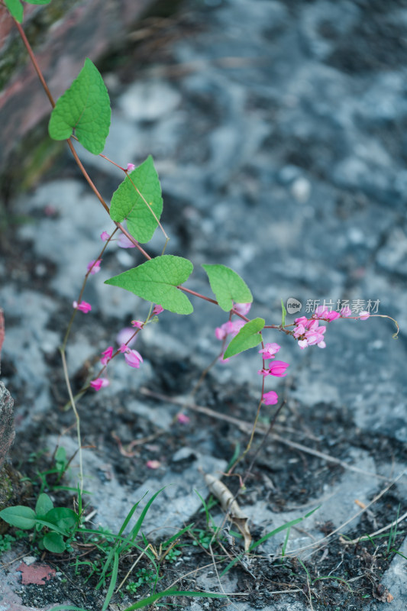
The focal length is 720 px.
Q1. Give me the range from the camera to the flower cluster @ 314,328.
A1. 0.427 m.

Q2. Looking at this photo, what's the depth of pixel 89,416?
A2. 0.530 m.

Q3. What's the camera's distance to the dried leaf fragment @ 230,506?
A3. 0.462 m.

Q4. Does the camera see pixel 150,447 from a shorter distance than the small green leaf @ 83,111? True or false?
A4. False.

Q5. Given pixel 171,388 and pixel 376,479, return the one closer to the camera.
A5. Pixel 376,479.

